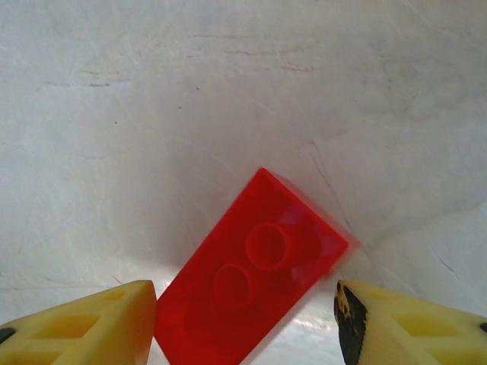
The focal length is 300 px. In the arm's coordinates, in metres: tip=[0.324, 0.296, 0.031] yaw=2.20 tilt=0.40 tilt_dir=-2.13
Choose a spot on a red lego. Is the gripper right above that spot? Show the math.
Red lego: at (271, 246)
Spot straight below the gripper: (244, 296)
Error right in the picture: about 0.009 m
Error up in the picture: about 0.019 m
Picture right, in the arm's axes = (cos(yaw), sin(yaw)) = (cos(2.20), sin(2.20)) = (-0.589, 0.808)
Picture up, in the arm's axes = (-sin(yaw), cos(yaw)) = (-0.808, -0.589)
Move = error right * picture right + error up * picture up = 0.009 * (-0.589, 0.808) + 0.019 * (-0.808, -0.589) = (-0.021, -0.004) m
Goal = tip + move = (0.324, 0.296) + (-0.021, -0.004) = (0.303, 0.292) m
Length of the move = sqrt((-0.021)^2 + (-0.004)^2) = 0.021 m
Lined up (within 0.02 m)? 0.021 >= 0.02, so no
